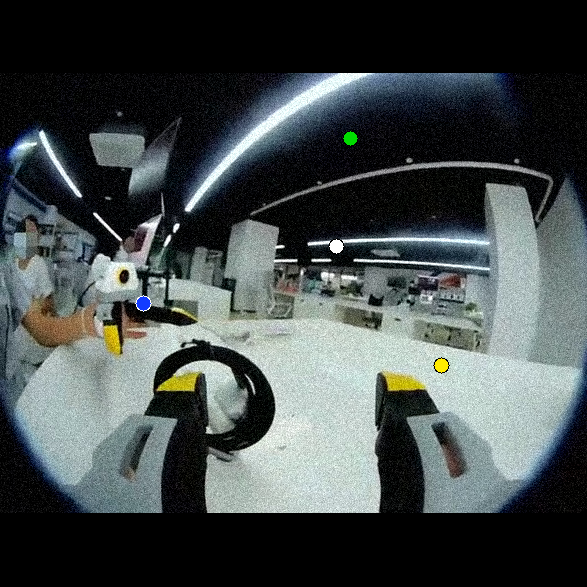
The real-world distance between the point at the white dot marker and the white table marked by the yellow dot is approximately 4.93 m.
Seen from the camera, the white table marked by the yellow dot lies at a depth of 0.41 m.
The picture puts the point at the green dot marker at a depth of 1.79 m.
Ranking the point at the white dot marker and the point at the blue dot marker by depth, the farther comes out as the point at the white dot marker.
